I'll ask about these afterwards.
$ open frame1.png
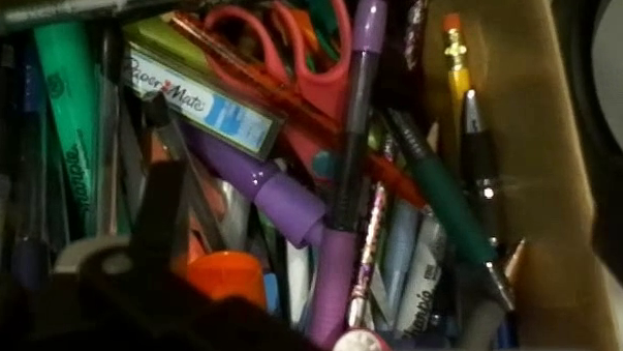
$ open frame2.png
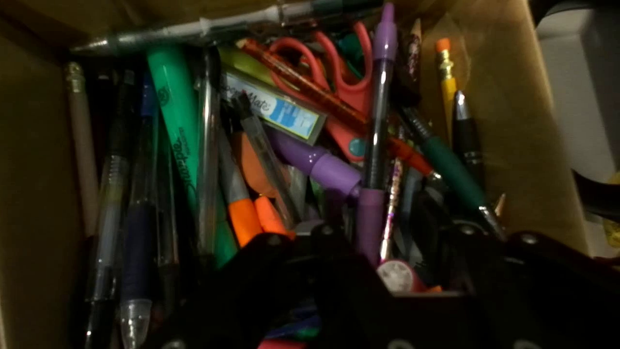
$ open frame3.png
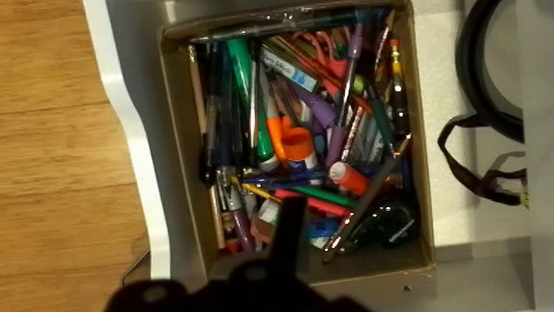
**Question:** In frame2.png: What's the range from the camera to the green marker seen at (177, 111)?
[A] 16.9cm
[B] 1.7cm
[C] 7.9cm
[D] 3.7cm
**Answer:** A

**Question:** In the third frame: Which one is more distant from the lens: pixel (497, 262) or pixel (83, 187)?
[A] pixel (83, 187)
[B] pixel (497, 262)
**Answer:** A

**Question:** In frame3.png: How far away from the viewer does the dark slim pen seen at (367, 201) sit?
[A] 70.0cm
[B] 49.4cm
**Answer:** B

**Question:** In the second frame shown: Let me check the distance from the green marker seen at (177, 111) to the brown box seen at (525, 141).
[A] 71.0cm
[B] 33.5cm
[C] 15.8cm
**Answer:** C

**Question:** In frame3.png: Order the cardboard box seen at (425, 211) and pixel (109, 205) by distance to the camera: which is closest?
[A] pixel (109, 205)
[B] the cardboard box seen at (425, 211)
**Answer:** B

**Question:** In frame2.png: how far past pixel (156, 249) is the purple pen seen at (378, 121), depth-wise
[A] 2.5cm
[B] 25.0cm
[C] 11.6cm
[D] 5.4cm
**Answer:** A

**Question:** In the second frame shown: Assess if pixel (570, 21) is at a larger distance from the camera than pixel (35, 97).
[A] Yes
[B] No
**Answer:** A

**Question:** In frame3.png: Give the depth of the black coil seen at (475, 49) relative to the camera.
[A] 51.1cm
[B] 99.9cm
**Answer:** A

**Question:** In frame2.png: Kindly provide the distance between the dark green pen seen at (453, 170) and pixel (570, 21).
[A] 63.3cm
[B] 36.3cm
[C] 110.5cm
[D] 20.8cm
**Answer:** D

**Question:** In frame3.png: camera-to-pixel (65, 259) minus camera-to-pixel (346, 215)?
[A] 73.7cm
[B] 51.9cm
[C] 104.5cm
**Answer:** B

